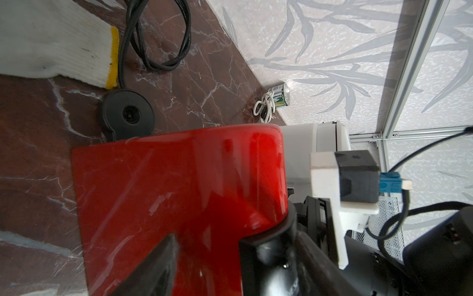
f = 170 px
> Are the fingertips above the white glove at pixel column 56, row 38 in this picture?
No.
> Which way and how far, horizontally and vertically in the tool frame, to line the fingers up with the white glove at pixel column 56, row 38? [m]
Left 0.170 m, up 0.103 m.
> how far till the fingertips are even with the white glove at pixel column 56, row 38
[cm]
12.2 cm.
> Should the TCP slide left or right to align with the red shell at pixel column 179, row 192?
Left.
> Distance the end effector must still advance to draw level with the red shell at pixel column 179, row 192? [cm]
1.2 cm.
